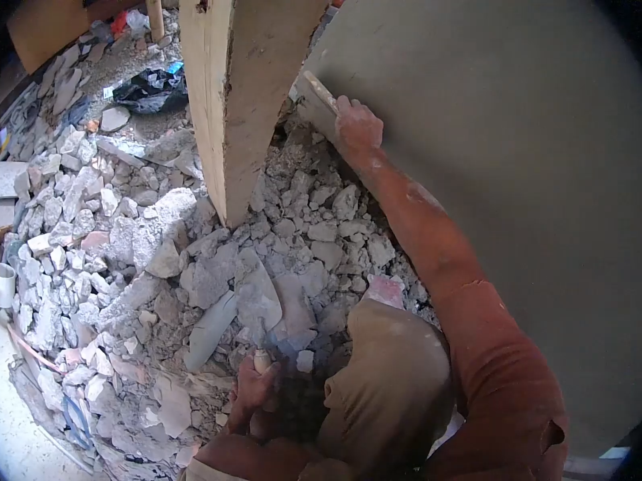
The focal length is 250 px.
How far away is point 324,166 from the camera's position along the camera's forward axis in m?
0.686

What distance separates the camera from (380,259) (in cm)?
72.7

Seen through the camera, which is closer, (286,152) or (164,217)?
(164,217)

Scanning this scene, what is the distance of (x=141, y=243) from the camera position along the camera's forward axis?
1.391ft

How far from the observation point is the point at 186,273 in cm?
45.1

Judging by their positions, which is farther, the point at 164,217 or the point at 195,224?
the point at 195,224

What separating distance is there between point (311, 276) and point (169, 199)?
38.0cm

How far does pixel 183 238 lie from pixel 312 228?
1.077 feet

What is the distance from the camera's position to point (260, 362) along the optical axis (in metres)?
0.423

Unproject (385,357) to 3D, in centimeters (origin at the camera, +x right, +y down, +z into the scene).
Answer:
(6.9, 12.3, 23.5)

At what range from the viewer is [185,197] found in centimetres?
51.0

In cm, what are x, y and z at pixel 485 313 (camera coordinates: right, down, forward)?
(17.7, 7.6, 21.4)

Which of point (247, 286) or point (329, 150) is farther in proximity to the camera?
point (329, 150)

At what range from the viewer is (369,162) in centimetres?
41.6

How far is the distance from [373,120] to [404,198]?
0.178m

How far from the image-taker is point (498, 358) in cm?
16.7

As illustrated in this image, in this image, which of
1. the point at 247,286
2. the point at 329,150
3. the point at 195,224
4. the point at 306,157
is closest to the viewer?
the point at 247,286

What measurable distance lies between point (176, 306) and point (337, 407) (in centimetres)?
38.0

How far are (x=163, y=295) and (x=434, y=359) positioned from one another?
1.617 ft

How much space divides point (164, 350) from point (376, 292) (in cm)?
56.1

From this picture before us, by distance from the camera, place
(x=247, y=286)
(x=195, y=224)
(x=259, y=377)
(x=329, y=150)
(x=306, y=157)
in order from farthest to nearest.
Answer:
(x=329, y=150) > (x=306, y=157) > (x=195, y=224) > (x=247, y=286) > (x=259, y=377)

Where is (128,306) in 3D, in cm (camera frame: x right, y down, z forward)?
(-42.6, 14.4, 41.0)

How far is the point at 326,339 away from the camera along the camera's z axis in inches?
23.13
